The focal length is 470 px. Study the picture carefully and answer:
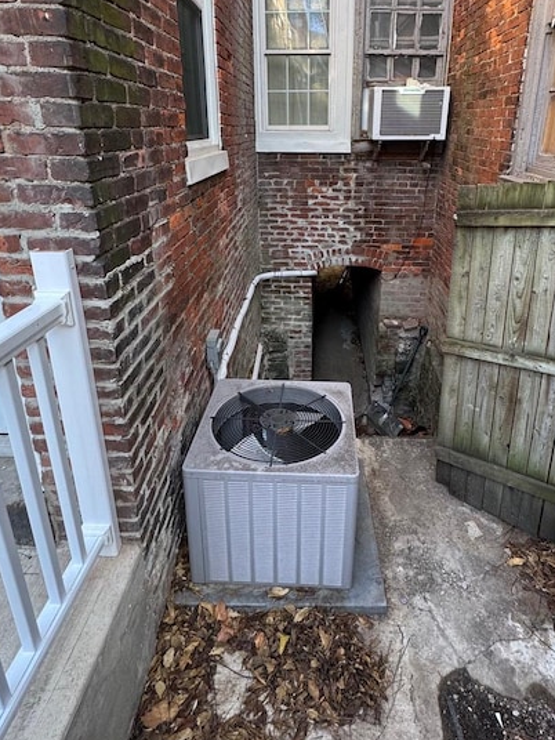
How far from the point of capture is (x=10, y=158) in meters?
1.24

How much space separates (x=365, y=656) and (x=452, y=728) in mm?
359

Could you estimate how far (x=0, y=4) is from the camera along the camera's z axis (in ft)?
3.48

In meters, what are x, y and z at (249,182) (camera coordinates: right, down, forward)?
(-0.26, -1.76, 4.10)

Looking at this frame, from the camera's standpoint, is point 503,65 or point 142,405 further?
point 503,65

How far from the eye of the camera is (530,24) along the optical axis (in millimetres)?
2482

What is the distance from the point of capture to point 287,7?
3.89m

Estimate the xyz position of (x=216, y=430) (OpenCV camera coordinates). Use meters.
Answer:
(-0.27, 0.24, 2.26)

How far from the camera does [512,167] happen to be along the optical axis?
2.90 metres

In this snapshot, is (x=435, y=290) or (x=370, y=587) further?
(x=435, y=290)

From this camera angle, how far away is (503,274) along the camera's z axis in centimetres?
223

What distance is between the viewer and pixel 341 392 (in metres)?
2.44

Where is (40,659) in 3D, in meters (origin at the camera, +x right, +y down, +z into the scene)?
(-0.63, 0.75, 1.48)

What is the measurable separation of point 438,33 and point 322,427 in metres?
4.02

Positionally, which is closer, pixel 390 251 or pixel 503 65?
pixel 503 65

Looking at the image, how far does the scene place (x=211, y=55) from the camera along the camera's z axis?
8.85ft

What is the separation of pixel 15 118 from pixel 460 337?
221 cm

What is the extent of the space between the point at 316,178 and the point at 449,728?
4.18 metres

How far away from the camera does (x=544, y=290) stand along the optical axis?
213 centimetres

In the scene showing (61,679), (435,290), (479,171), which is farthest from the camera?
(435,290)

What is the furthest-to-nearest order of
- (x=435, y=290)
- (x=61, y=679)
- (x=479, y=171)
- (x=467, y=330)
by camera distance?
(x=435, y=290)
(x=479, y=171)
(x=467, y=330)
(x=61, y=679)

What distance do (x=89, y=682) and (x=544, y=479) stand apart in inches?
84.0

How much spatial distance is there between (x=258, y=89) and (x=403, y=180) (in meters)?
1.71
